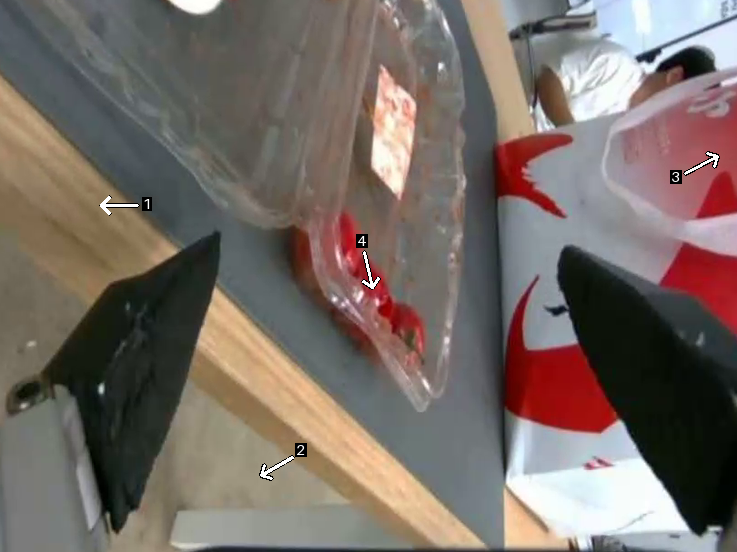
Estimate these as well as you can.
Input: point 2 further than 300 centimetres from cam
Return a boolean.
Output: False
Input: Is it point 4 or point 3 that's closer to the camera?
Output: Point 4
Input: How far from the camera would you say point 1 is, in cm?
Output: 10.9 centimetres
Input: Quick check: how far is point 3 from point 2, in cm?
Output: 103.5 centimetres
